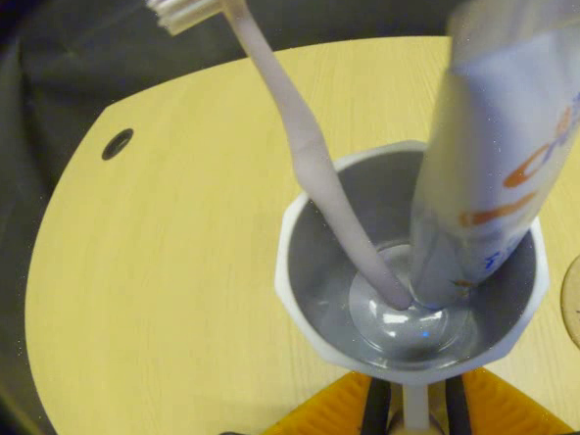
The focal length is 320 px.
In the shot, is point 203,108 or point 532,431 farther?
point 203,108

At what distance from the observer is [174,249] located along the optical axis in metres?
0.245

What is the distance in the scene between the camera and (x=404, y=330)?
12.7 centimetres

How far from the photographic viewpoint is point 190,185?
0.923 feet

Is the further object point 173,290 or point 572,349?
point 173,290

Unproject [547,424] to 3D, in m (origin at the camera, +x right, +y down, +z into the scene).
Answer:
(0.069, 0.074, 0.050)

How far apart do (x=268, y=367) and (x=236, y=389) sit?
30 mm

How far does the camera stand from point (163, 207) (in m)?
0.279

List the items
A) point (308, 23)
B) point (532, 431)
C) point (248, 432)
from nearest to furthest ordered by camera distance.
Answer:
point (532, 431) → point (248, 432) → point (308, 23)

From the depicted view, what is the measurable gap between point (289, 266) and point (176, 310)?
0.530ft

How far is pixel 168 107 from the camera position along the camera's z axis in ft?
1.313

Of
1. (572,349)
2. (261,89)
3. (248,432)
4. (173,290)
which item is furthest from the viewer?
(261,89)

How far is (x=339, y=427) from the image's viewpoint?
0.081 metres

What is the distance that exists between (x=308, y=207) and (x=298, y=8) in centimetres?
47.8

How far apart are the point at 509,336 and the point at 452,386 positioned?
48mm

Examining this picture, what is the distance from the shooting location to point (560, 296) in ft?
0.436

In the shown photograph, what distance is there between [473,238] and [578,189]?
19.9 cm

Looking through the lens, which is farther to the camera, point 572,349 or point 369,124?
point 369,124

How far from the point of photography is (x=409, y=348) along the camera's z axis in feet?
0.400

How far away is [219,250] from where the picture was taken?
22.9 cm

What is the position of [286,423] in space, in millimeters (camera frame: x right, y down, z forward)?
(-9, 78, 87)

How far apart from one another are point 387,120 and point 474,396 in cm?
24.4

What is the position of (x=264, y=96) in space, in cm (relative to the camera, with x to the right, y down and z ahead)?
(-3.8, -14.9, 32.7)
